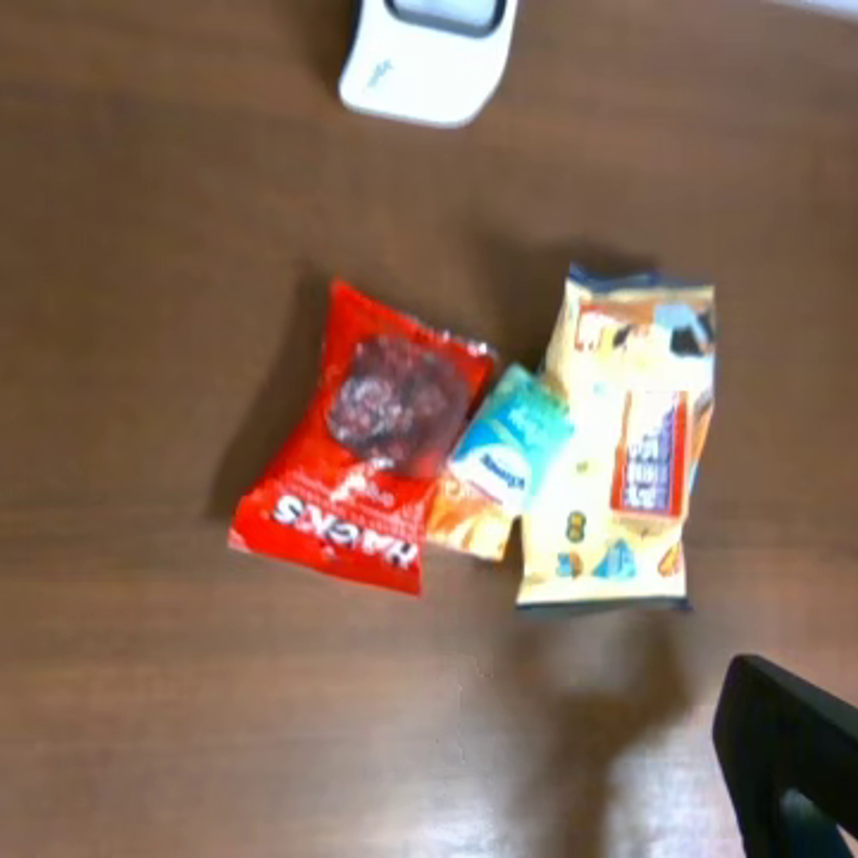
so is the yellow snack bag located at <630, 368> more than 20 centimetres from the fingertips in a straight line or what?
(a) Yes
(b) No
Answer: a
quick one: does the red packet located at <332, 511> move right or left to get to the yellow snack bag located at <630, 368>?
(a) right
(b) left
Answer: a
To reach the red packet, which vertical direction in the picture must the yellow snack bag located at <630, 368> travel?
(a) up
(b) down
Answer: b
i'm wondering: would 52 centimetres forward leave the fingertips short of the red packet?
(a) Yes
(b) No
Answer: b
